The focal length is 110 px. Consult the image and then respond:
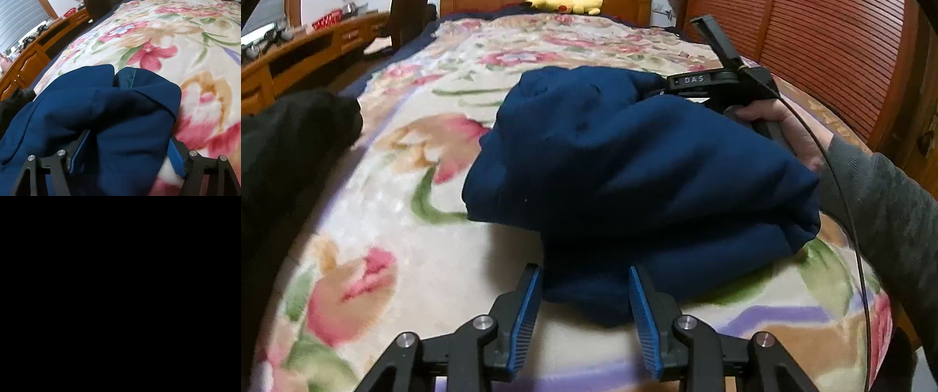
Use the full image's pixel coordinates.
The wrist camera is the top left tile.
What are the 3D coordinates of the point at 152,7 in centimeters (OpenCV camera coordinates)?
(20.3, -61.2, 56.1)

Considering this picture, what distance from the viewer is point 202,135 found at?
0.298ft

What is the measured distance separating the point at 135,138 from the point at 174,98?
0.187 feet

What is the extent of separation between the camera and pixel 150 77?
0.475 ft

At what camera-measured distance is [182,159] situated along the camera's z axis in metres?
0.063

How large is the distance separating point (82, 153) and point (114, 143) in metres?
0.033

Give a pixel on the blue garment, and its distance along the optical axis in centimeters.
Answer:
[93, 107], 10.1 centimeters

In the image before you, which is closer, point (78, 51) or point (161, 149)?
point (161, 149)

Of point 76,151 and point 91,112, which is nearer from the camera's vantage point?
point 76,151

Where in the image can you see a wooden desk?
(28, 60)

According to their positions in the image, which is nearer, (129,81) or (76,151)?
(76,151)

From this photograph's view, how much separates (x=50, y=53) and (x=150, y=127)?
51.85 inches

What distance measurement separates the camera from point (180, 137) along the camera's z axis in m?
0.101

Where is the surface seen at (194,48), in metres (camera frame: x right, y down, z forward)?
(0.140, -0.095, 0.168)

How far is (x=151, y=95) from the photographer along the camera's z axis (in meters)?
0.108

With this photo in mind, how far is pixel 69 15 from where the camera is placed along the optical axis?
1207mm

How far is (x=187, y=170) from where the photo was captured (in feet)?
0.176

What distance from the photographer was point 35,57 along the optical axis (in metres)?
0.826

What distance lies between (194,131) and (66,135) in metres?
0.134
